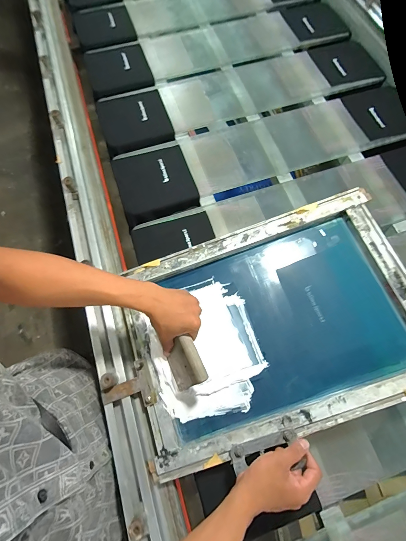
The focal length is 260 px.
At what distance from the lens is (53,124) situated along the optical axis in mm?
705

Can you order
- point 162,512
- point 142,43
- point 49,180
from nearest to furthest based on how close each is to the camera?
point 162,512, point 142,43, point 49,180

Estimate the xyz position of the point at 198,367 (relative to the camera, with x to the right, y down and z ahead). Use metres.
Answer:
(-0.007, 0.161, 0.429)

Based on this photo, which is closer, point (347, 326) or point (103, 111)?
point (347, 326)

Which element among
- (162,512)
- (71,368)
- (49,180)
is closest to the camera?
(162,512)

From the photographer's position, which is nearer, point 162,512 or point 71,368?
point 162,512

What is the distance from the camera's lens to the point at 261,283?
0.549m

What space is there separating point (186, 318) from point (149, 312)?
0.196ft

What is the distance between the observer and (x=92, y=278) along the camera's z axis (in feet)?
1.204

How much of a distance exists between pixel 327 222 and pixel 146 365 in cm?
48.4

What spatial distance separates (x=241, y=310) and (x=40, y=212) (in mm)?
1634

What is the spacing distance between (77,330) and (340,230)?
1.137 metres

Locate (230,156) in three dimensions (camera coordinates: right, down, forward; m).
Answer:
(0.075, -0.312, 0.707)

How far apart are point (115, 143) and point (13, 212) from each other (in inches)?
52.30

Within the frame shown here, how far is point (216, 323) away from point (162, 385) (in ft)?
0.519

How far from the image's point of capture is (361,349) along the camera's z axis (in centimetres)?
48.7

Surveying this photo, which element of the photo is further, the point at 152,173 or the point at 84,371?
the point at 152,173

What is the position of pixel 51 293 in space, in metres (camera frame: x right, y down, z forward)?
(-0.203, 0.031, 0.348)

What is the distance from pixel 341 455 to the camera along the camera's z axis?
1.591 ft

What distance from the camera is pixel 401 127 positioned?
29.60 inches

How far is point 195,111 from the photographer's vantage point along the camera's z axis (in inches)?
29.87

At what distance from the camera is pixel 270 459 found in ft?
1.280

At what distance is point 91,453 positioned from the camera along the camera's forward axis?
406mm
